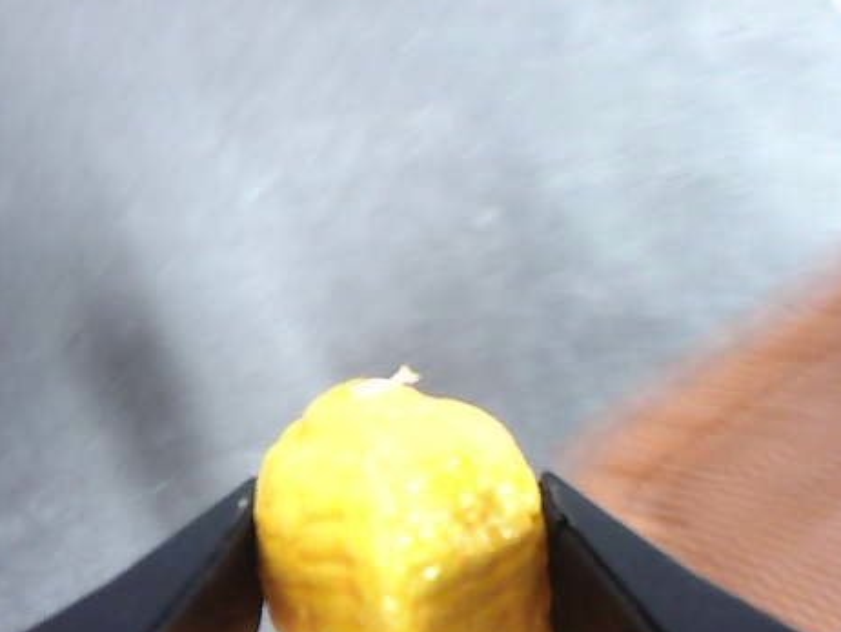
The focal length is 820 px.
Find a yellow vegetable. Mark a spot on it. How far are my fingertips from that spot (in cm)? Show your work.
Where the fingertips would meet: at (403, 501), depth ≈ 13.3 cm
Yellow vegetable: at (399, 519), depth ≈ 10.1 cm
Ahead = object depth - fingertip depth = 10.1 - 13.3 = -3.2 cm
Right of the fingertips ≈ 0.0 cm
Down from the fingertips ≈ -0.4 cm
Distance = √(ahead² + right² + down²) = √((-3.2)² + 0.0² + (-0.4)²) = 3.2 cm
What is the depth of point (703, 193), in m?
0.641
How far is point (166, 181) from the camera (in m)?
0.464
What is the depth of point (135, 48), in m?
0.494
